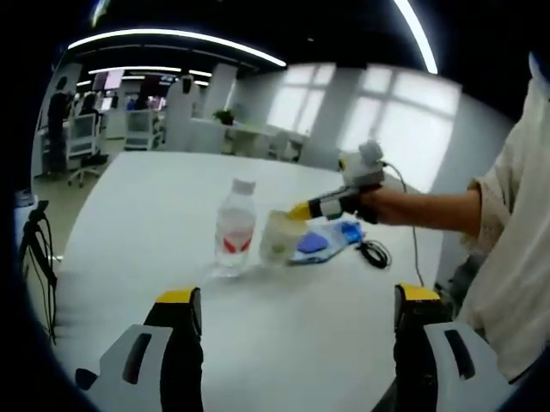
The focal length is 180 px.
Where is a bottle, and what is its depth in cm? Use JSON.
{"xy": [235, 227], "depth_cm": 25.0}
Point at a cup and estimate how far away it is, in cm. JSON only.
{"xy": [277, 238], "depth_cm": 29.7}
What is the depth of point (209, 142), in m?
1.19
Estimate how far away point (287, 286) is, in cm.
32.7
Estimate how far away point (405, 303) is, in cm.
8.0
